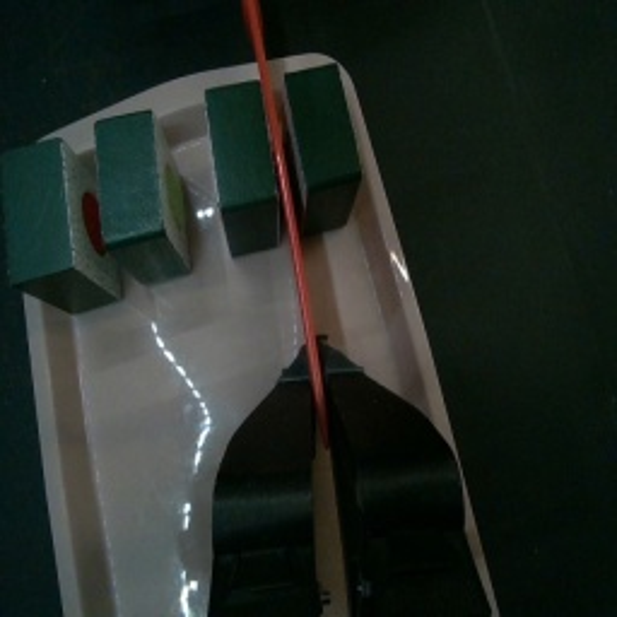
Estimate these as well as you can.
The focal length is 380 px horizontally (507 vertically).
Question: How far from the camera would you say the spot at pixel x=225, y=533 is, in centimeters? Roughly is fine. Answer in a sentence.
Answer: The estimated depth of the spot at pixel x=225, y=533 from the camera is 7 cm.

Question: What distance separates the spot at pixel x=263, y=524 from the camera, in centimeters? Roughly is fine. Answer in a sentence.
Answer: Looking through the camera, the spot at pixel x=263, y=524 is about 7 cm away.

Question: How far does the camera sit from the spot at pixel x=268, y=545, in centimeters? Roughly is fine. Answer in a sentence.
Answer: In camera coordinates, the spot at pixel x=268, y=545 has a depth of 7 cm.

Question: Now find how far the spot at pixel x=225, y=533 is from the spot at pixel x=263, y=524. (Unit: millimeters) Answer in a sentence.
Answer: distance from the spot at pixel x=263, y=524 to the spot at pixel x=225, y=533 is roughly 7 mm

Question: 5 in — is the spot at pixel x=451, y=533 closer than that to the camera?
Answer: Yes

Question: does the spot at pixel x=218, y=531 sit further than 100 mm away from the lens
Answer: No

